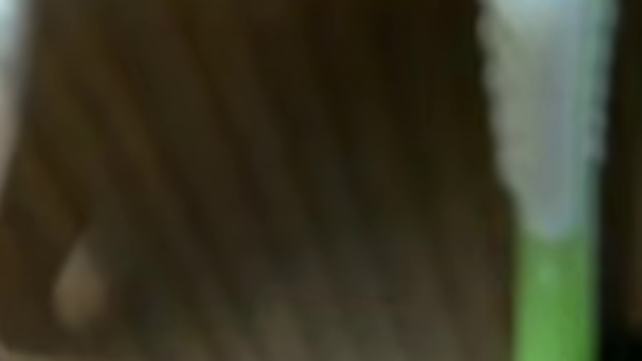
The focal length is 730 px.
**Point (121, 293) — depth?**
10 centimetres

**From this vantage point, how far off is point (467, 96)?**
7 centimetres

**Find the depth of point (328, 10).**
7 centimetres

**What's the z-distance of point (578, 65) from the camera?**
7 centimetres

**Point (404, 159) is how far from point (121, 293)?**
4 centimetres

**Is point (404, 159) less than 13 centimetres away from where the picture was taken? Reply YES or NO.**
YES

